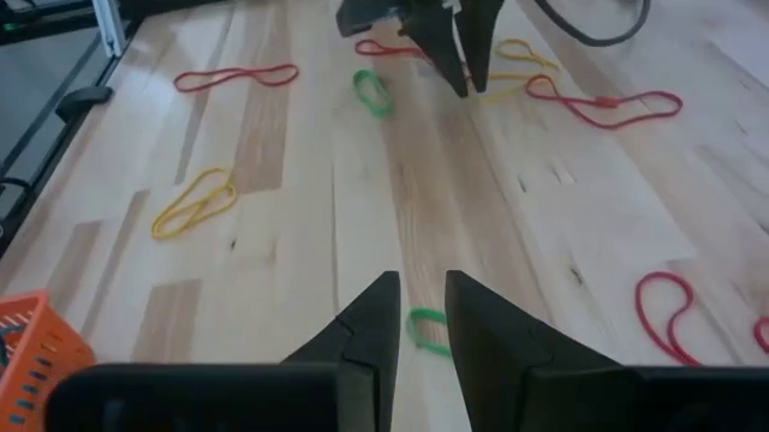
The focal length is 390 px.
Q1. Figure out the three-component gripper-frame offset to the small square orange plastic bin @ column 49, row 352. (Unit: millimetres)
A1. left: 192 mm / down: 85 mm / forward: 74 mm

